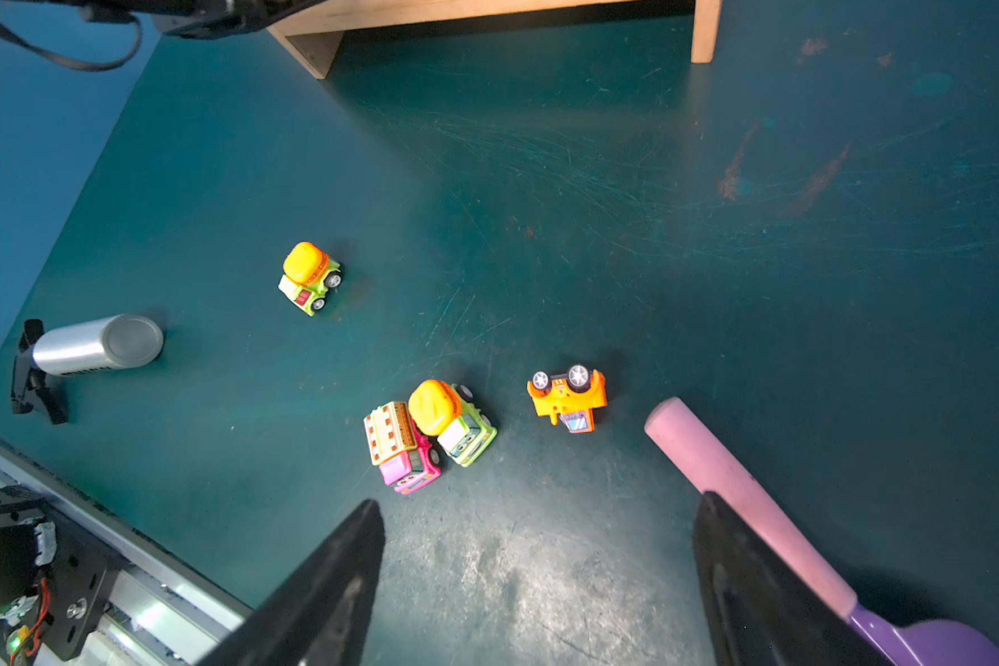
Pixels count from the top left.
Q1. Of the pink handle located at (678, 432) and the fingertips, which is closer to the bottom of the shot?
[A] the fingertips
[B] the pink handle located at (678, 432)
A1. A

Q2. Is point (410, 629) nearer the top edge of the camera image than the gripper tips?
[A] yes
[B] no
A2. B

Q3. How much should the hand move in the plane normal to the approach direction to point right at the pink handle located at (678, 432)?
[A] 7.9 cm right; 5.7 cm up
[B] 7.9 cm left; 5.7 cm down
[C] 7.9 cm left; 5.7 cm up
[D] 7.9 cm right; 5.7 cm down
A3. D

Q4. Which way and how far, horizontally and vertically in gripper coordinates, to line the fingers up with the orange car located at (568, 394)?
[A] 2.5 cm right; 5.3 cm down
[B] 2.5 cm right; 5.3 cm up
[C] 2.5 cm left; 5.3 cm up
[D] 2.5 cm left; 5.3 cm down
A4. A

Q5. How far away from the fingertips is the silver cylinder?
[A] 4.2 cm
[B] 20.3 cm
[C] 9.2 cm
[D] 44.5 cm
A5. D

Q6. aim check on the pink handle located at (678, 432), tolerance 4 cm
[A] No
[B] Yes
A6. A

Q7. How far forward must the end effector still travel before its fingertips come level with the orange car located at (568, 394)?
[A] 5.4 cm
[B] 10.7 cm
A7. B

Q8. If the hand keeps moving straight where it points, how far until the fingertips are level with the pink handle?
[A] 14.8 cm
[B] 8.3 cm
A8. B

